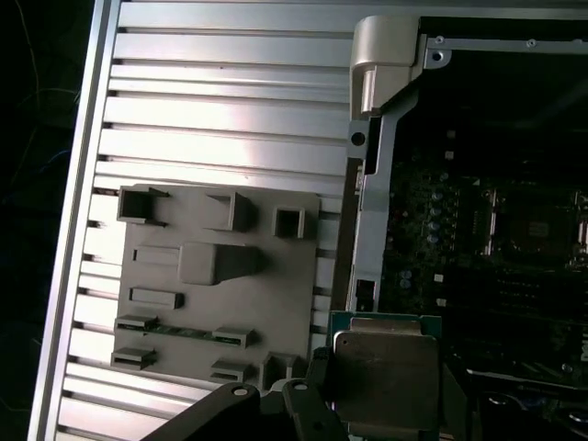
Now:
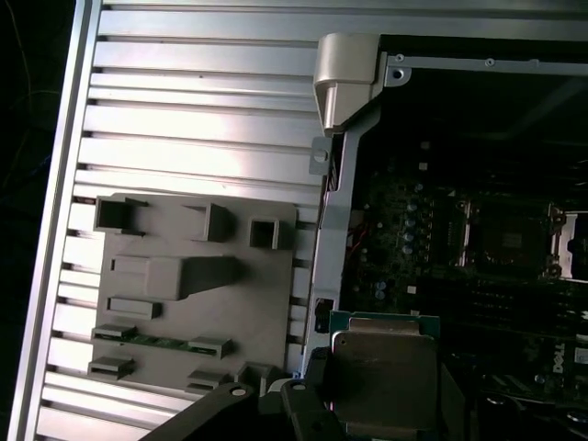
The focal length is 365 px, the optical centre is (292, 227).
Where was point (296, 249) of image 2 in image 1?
[319, 239]
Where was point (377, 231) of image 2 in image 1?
[402, 221]
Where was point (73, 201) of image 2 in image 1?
[93, 193]
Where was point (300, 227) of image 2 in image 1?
[323, 217]
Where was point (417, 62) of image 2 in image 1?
[457, 43]
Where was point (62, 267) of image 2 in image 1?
[83, 258]
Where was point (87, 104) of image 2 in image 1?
[108, 95]
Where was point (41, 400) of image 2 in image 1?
[63, 390]
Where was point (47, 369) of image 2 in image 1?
[68, 360]
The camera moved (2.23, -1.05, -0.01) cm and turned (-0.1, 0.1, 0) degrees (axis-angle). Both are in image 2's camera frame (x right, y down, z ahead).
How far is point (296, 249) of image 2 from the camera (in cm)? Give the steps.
Match in image 1: (319, 239)
Lens distortion: small
Corrected for the turn = (319, 239) rotated by (0.1, -0.1, 0) degrees = (318, 238)
Shift in x = 318 - 296 = 22 px
Pixels from centre = 318 - 292 = 26 px
Depth = (focal length · move right - pixels from centre · move ahead) / shift = (365 · 2.23 - 26 · (-0.01)) / 22 = (813.95 - (-0.26)) / 22 = 814.21 / 22 = 37.0 cm
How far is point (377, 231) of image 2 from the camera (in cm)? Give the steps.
Match in image 1: (402, 221)
Lens distortion: small
Corrected for the turn = (402, 221) rotated by (0.1, -0.1, 0) degrees = (401, 220)
Shift in x = 401 - 377 = 24 px
Pixels from centre = 401 - 292 = 109 px
Depth = (focal length · move right - pixels from centre · move ahead) / shift = (365 · 2.23 - 109 · (-0.01)) / 24 = (813.95 - (-1.09)) / 24 = 815.04 / 24 = 34.0 cm
